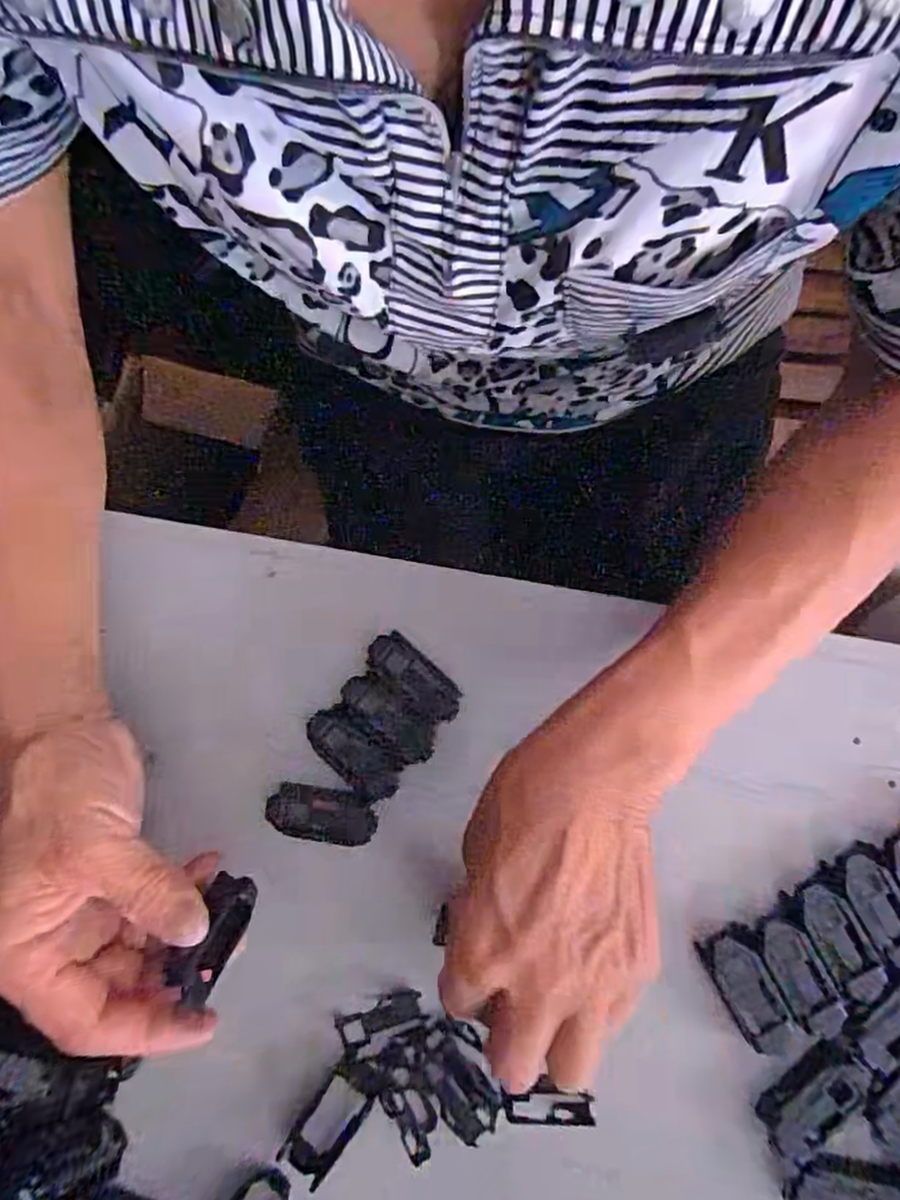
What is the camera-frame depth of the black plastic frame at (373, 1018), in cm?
29.0
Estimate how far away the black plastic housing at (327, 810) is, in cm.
30.0
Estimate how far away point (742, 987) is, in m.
0.271
